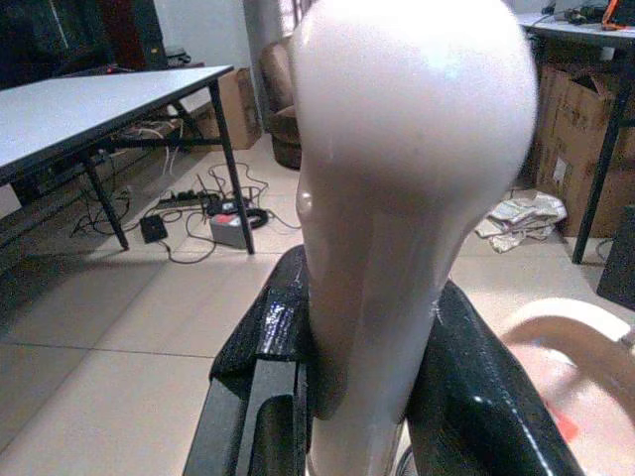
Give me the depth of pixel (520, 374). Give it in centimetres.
About 6.2cm.
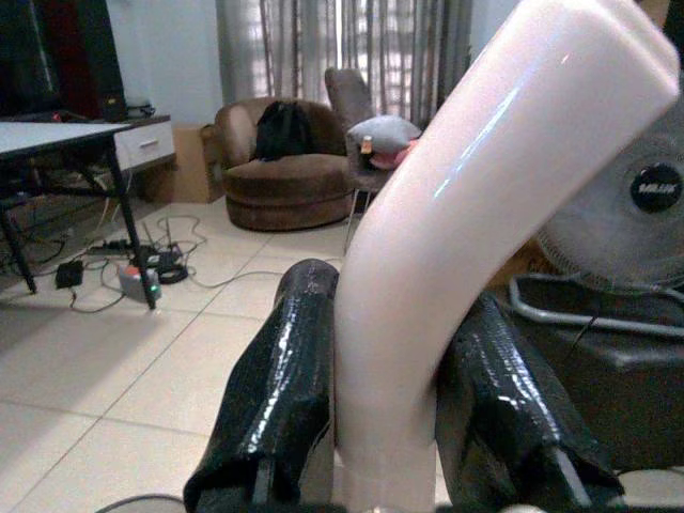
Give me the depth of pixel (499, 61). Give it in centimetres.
About 6.1cm.
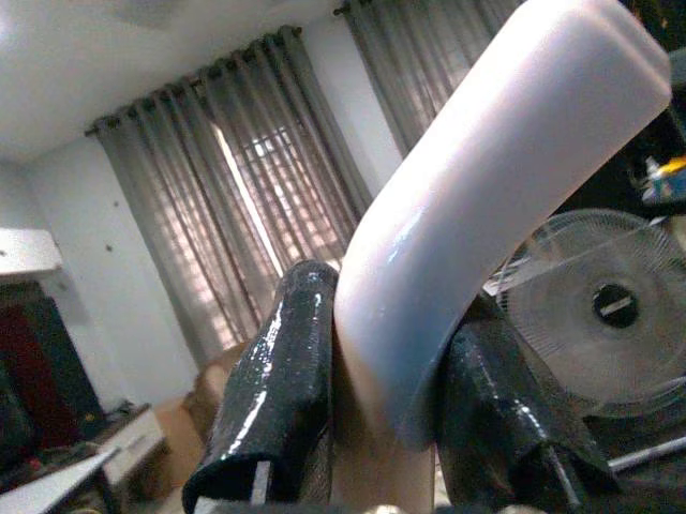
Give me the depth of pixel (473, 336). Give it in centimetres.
About 6.5cm.
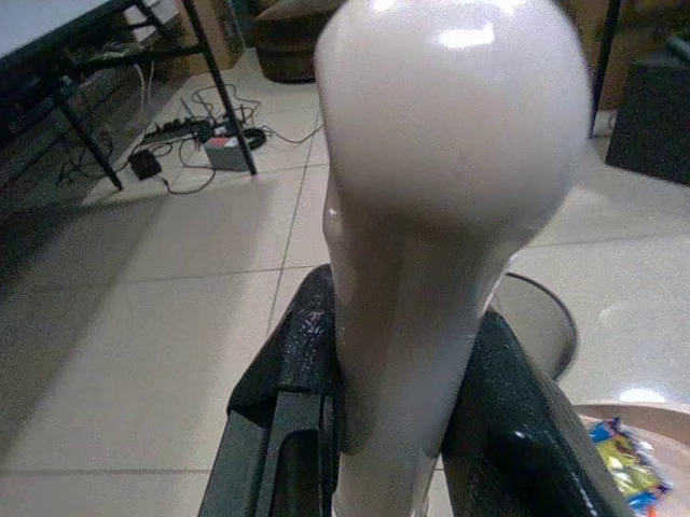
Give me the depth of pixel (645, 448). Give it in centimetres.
About 56.3cm.
